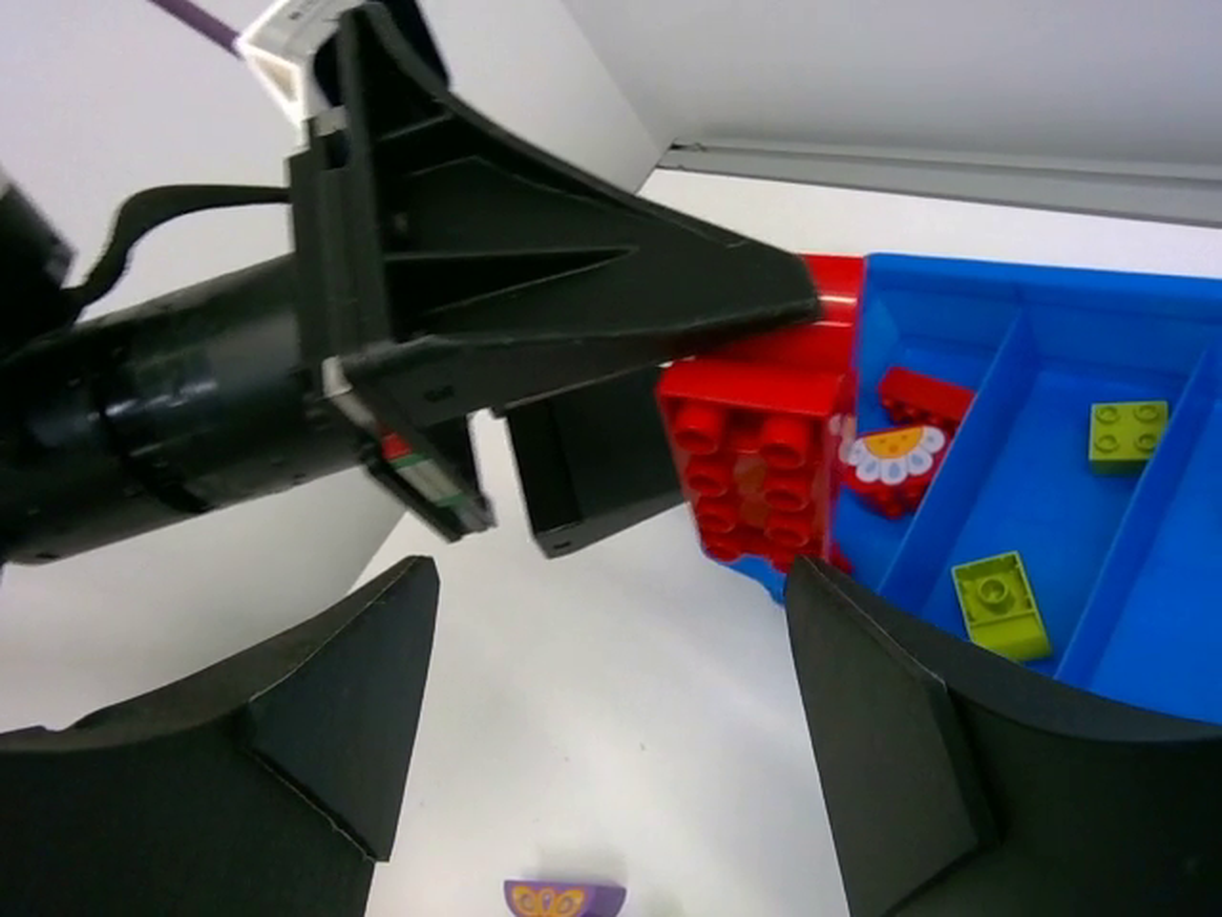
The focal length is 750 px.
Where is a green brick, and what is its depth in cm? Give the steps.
Position in the image: (999, 606)
Edges: (965, 624), (1034, 601)
Span in the image = √((1034 − 965)² + (624 − 601)²) = 73 px
True span ≈ 3.3 cm
Depth = focal length × true span / span in the image = 750 × 3.3 / 73 = 33.9 cm
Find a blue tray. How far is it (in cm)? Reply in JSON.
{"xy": [1121, 549], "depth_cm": 31.5}
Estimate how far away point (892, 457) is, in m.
0.412
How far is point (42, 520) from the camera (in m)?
0.177
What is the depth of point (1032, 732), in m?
0.064
